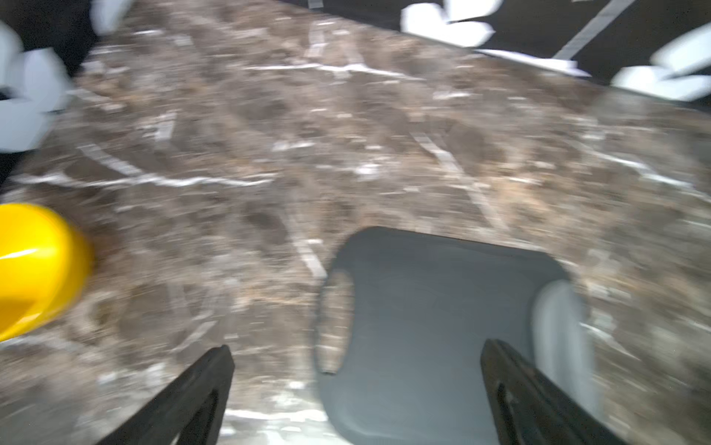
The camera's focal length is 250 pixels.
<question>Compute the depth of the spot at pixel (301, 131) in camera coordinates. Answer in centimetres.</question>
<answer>The spot at pixel (301, 131) sits about 33.7 cm away.</answer>
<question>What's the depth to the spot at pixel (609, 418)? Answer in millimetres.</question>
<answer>I'd say 278 mm.</answer>
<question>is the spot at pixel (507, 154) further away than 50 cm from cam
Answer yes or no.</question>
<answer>No.</answer>
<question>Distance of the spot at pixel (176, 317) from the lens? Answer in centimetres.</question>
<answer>Somewhere near 25.9 cm.</answer>
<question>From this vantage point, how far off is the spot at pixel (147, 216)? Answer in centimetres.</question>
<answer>Its depth is about 28.5 cm.</answer>
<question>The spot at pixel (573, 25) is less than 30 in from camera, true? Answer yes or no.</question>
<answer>Yes.</answer>
